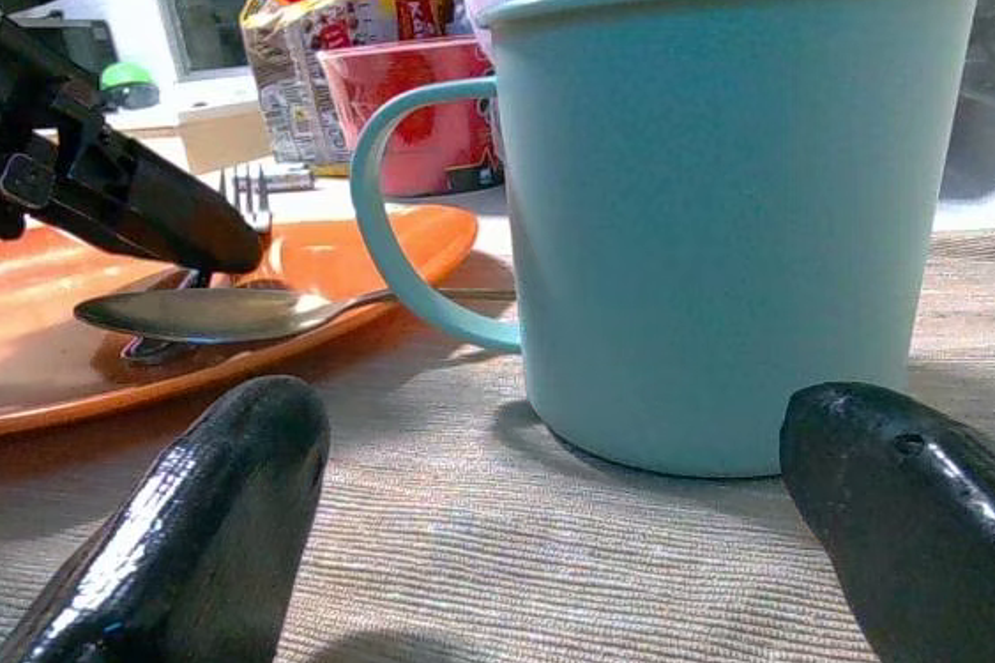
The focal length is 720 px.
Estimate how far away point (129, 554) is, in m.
0.061
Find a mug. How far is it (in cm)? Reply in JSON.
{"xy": [729, 195], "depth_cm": 10.2}
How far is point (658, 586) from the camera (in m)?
0.102
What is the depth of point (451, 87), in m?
0.138
